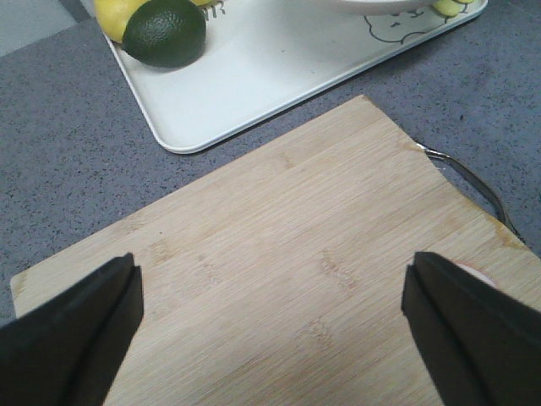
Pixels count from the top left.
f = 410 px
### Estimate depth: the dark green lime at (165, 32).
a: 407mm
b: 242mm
a

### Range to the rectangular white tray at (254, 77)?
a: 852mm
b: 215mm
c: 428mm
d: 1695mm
c

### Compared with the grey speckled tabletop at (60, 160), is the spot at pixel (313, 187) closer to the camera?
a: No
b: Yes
b

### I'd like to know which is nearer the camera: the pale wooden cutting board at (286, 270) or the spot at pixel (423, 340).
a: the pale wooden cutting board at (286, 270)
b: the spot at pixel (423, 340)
b

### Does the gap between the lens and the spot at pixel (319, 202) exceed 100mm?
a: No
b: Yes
b

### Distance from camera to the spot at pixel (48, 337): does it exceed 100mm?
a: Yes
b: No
b

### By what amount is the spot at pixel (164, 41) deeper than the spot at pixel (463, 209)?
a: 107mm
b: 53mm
a

